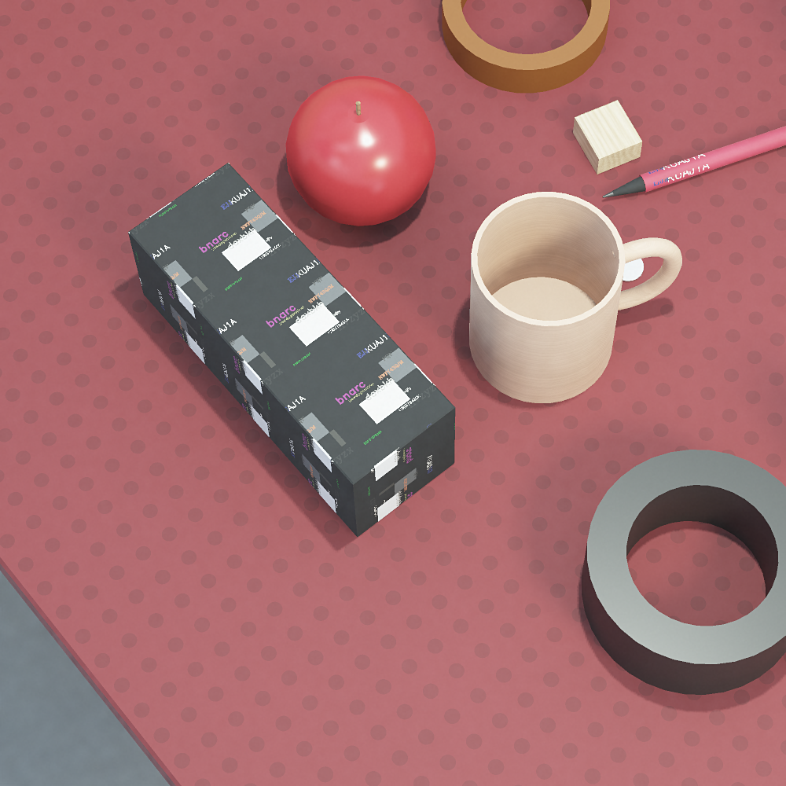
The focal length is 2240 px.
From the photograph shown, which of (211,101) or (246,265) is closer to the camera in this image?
(246,265)

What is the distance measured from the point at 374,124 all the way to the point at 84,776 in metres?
0.79

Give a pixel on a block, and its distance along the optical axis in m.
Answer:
(607, 137), 1.264 m

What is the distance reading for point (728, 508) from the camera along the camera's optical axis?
115.5 cm

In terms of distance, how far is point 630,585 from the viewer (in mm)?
1115

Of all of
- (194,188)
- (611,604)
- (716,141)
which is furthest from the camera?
(716,141)

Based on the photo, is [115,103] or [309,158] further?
[115,103]

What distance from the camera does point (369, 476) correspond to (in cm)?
112.4

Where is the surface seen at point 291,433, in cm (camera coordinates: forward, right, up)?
(115.7, -5.2, -2.1)

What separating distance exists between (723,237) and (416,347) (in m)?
0.18

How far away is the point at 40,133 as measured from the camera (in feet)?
4.24

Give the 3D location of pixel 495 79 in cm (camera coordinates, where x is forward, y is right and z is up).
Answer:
(129.3, 5.9, 18.1)

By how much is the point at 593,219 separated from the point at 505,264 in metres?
0.07

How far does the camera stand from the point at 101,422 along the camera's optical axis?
121.3 centimetres

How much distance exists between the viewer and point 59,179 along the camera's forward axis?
1.28m

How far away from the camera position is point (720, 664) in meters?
1.10

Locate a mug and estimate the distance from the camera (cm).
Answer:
(552, 281), 124.1 cm

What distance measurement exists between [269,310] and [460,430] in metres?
0.13

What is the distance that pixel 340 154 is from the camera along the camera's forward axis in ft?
3.94
